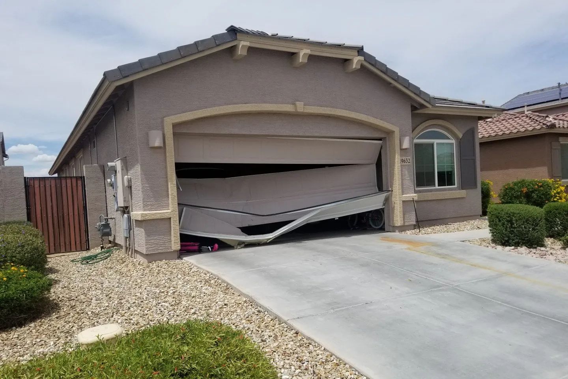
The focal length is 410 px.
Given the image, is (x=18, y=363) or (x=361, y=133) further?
(x=361, y=133)

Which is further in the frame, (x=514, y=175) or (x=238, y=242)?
(x=514, y=175)

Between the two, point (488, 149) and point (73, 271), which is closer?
point (73, 271)

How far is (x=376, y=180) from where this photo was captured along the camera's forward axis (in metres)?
11.9

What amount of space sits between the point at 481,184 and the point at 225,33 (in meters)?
10.8

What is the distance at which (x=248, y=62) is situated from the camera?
9.17 m

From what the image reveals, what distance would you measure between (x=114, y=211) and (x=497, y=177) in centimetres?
1454

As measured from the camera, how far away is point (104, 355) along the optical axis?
3.34 meters

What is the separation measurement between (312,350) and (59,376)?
2283 mm

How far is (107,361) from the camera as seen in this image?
322cm

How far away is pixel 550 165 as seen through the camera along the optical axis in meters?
15.1

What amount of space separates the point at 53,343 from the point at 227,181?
672cm

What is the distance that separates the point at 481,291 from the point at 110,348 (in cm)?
507

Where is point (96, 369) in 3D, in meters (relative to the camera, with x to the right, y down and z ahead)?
(-1.38, 1.33, 3.06)

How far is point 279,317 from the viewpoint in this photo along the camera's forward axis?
501cm

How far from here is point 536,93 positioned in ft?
86.9

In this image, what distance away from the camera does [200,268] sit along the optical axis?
24.6 ft

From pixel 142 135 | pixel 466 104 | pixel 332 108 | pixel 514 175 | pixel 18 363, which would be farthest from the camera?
pixel 514 175

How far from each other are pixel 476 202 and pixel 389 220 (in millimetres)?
3955

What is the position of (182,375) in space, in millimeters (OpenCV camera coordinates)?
(-747, 1371, 3061)

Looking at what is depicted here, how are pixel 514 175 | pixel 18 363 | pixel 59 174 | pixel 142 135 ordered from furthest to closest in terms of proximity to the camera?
pixel 59 174
pixel 514 175
pixel 142 135
pixel 18 363

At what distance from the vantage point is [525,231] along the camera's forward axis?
29.1 ft

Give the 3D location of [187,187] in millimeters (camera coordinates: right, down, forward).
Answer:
(-2411, -45, 10398)
